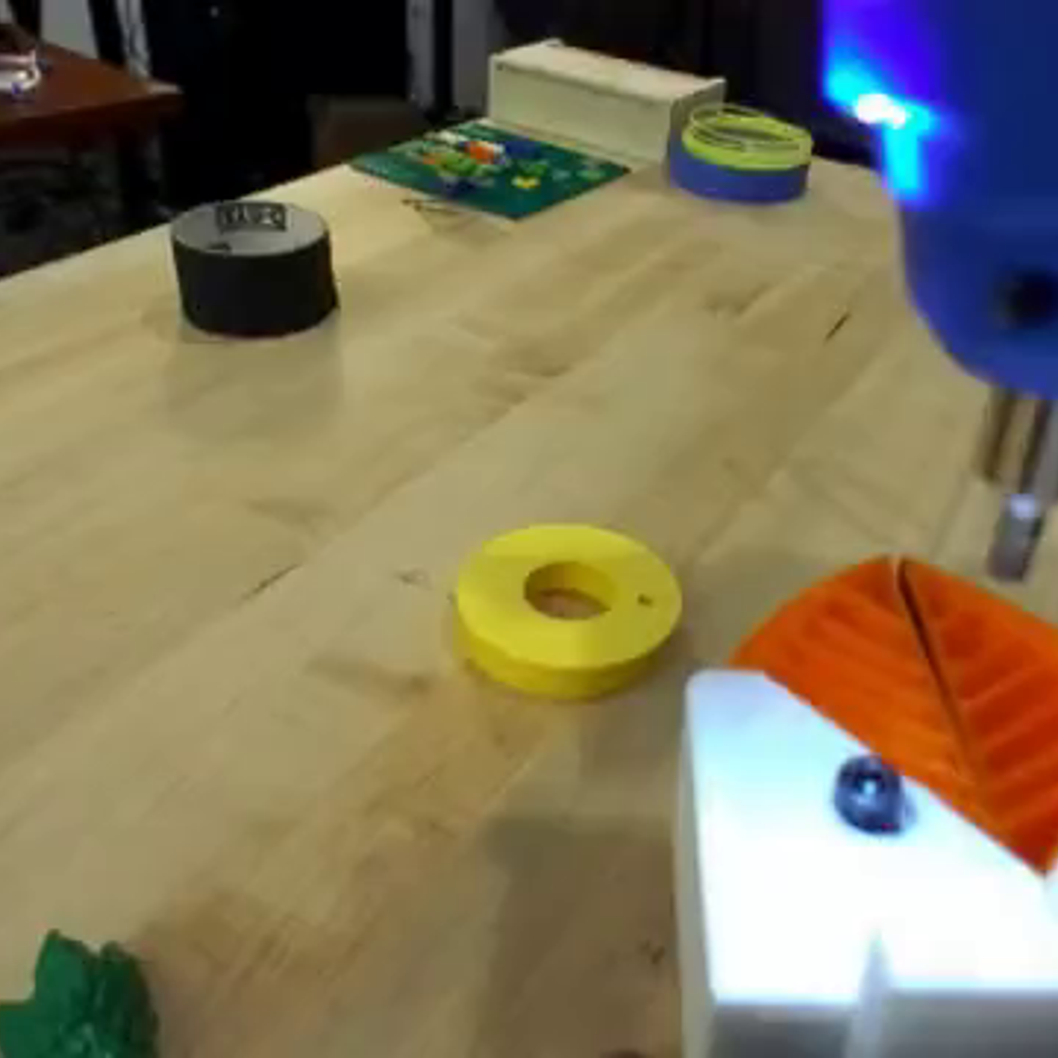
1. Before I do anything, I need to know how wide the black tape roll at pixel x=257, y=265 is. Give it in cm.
8.4 cm
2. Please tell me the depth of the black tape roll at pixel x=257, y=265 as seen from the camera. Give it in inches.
22.7 in
